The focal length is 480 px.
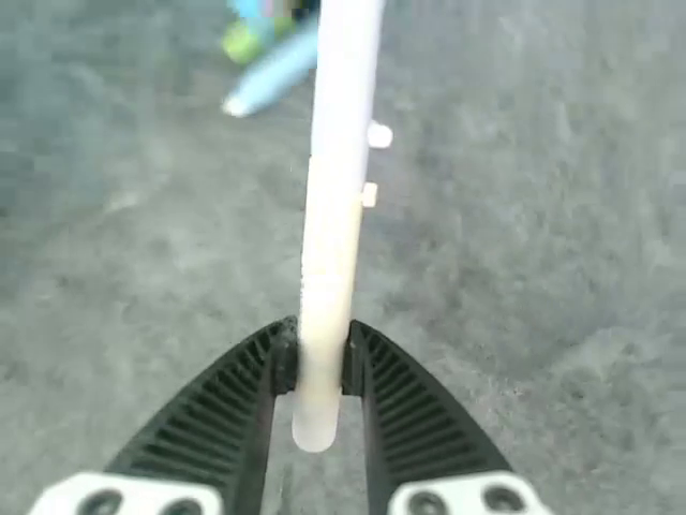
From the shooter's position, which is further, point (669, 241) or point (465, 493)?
point (669, 241)

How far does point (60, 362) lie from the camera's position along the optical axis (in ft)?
0.625

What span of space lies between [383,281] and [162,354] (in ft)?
0.303

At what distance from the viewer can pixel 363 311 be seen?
19.6 cm

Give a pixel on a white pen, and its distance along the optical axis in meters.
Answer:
(338, 215), 0.112 meters

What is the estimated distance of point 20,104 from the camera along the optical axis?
0.178m

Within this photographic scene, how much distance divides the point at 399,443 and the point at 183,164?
0.139m

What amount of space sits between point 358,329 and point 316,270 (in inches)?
0.82

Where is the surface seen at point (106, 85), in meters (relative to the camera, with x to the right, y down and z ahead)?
(-0.091, -0.064, 0.179)

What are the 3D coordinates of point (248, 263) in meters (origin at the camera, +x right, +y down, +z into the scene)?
(-0.041, 0.002, 0.190)

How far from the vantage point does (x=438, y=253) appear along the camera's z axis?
0.638 ft

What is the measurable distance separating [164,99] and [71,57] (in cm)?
3.6

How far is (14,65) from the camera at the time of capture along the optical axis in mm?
176

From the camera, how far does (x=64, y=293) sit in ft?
0.615

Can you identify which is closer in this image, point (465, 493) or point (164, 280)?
point (465, 493)

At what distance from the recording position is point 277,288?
0.631ft

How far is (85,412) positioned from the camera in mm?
193
